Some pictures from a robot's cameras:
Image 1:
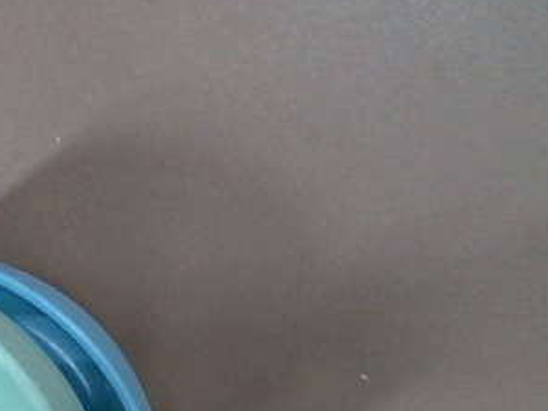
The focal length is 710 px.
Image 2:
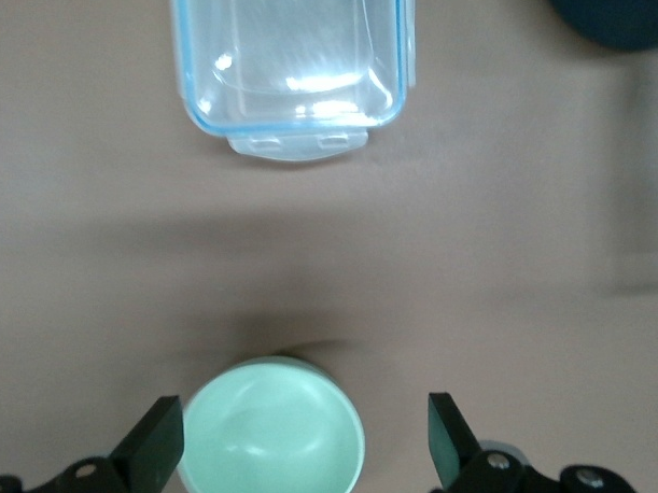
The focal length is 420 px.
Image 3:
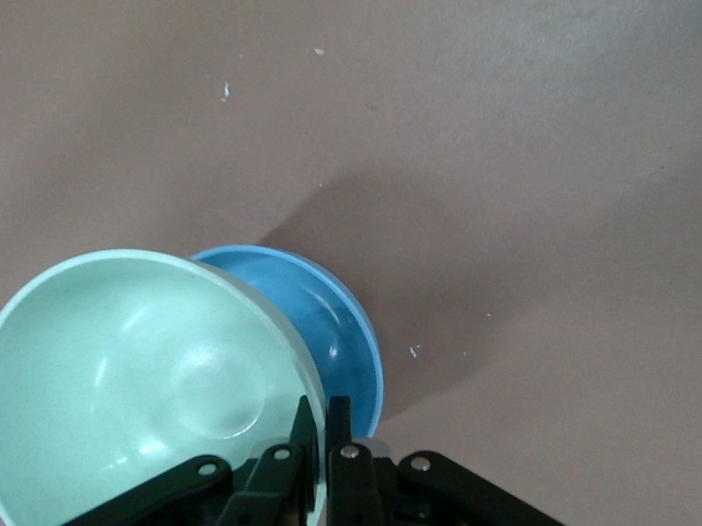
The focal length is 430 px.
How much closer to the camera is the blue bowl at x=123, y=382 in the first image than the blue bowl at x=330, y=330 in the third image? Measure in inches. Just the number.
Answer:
2.1
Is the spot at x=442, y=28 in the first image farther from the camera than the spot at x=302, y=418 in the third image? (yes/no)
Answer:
yes
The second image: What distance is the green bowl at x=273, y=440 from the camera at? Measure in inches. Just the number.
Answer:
13.2
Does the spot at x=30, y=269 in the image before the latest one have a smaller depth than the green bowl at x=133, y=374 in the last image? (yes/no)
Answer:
no
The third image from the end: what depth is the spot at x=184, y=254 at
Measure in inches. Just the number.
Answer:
8.2
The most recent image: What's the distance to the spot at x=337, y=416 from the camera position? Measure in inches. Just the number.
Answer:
5.6
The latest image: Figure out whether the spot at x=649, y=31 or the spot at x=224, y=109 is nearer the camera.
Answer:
spot at x=649, y=31
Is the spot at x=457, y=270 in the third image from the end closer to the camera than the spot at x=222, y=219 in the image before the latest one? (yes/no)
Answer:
yes
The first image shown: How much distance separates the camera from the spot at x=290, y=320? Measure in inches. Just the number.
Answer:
8.2
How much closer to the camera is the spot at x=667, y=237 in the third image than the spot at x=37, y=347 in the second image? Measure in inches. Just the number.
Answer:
5.0
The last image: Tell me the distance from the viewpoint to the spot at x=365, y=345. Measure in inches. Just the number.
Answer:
8.4
